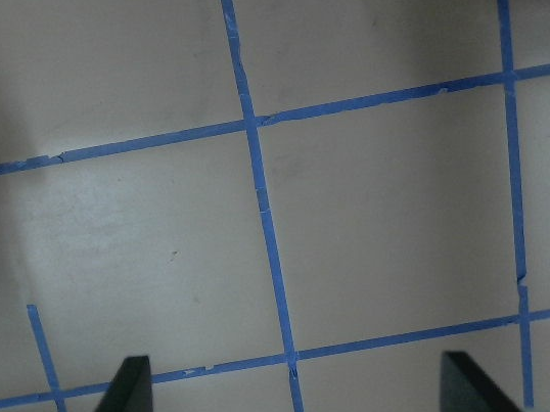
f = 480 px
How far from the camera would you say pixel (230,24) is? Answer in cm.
approximately 41.1 cm
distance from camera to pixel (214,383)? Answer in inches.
approximately 19.4 in
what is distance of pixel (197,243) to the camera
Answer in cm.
approximately 45.7 cm
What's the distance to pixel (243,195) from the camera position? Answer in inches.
approximately 17.6 in
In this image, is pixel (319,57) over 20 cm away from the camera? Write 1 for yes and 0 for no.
1
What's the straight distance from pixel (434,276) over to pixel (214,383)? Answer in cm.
approximately 24.8 cm
